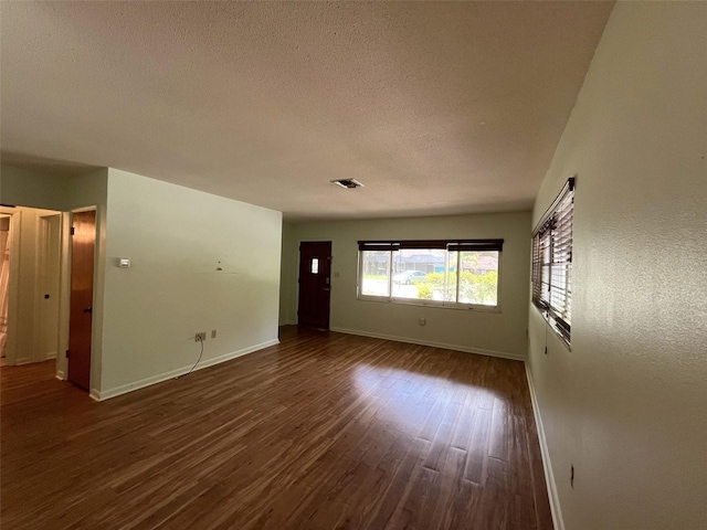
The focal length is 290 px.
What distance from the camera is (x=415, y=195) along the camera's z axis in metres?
3.88

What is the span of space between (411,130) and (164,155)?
221 centimetres

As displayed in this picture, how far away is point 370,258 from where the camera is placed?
6.18 m

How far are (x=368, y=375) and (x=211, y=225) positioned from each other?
3061mm

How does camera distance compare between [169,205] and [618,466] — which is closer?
[618,466]

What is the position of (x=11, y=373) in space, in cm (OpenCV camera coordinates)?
(-427, 136, 361)

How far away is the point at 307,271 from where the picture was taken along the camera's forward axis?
692cm

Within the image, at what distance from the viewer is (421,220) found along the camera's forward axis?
5.57 metres

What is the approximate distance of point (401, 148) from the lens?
2.31 meters

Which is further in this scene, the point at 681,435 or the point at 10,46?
the point at 10,46

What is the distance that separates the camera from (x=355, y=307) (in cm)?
627

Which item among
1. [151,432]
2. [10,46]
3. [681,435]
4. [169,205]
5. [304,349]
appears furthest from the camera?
[304,349]

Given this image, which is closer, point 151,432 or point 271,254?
point 151,432

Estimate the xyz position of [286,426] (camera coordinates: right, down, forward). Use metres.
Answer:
(-0.61, 1.48, 2.64)

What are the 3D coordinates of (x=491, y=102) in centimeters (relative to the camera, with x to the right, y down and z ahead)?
(78, -92, 163)

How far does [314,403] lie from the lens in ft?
10.2

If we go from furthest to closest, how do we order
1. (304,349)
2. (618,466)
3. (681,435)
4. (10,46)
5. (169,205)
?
1. (304,349)
2. (169,205)
3. (10,46)
4. (618,466)
5. (681,435)

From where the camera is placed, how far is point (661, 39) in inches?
28.7

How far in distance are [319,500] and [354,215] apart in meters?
4.61

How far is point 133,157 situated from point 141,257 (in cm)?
120

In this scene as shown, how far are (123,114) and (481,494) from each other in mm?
3454

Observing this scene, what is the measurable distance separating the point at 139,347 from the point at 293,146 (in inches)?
116

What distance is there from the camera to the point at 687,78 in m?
0.61
